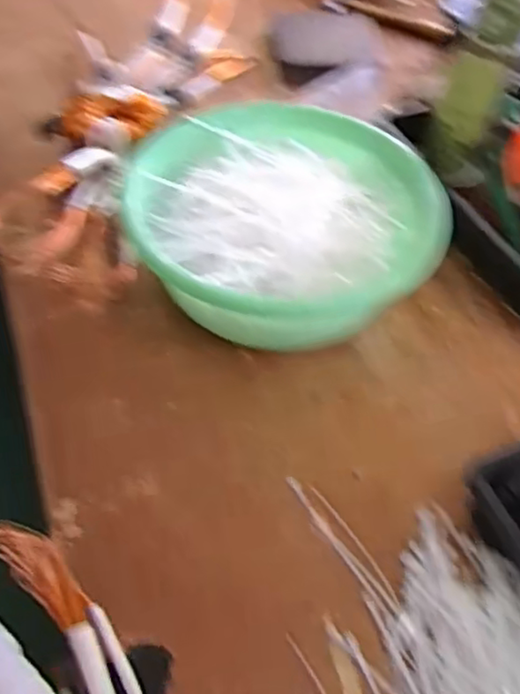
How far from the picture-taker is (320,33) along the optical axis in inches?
42.86

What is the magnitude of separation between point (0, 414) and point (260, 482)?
76.1cm

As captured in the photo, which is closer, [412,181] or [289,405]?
[289,405]

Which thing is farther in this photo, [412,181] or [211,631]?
[412,181]

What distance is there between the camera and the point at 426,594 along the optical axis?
1.663 ft

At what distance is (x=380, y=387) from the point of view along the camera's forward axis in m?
0.645

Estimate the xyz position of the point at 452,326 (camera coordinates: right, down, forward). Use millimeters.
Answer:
(207, -22, 704)

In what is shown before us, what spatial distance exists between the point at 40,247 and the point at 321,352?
0.304 metres

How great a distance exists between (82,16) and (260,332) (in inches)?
30.24

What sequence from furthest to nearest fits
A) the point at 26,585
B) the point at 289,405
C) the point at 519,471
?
the point at 289,405 → the point at 519,471 → the point at 26,585

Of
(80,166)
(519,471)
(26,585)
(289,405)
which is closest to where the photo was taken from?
(26,585)

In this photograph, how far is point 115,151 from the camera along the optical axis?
29.24 inches

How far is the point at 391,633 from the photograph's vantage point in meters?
0.500

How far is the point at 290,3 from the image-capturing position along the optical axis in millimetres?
1176

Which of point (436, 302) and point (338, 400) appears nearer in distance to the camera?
point (338, 400)

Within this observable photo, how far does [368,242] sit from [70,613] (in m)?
0.424

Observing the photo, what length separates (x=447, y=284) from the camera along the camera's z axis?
0.739m

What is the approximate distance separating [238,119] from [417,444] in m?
0.412

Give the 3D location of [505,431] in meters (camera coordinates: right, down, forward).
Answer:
(0.232, 0.080, 0.620)

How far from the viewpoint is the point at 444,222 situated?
2.202 ft

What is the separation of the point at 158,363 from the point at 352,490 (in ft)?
0.736

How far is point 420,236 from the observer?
656 millimetres

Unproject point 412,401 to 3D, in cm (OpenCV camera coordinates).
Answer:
(14.8, 5.3, 63.9)
